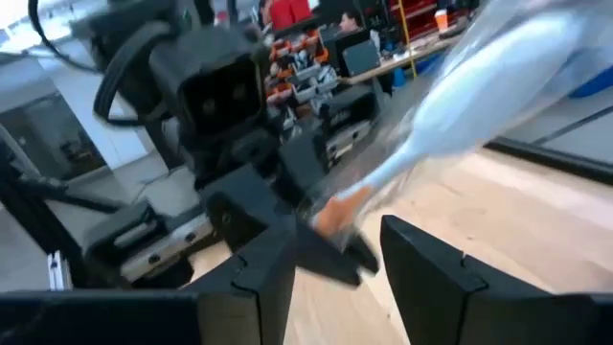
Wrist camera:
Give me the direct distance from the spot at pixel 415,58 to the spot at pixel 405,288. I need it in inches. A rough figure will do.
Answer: Close to 89 inches.
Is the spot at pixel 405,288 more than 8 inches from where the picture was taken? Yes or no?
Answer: No.
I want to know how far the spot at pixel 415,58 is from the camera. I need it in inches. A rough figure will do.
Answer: Its depth is about 82 inches.
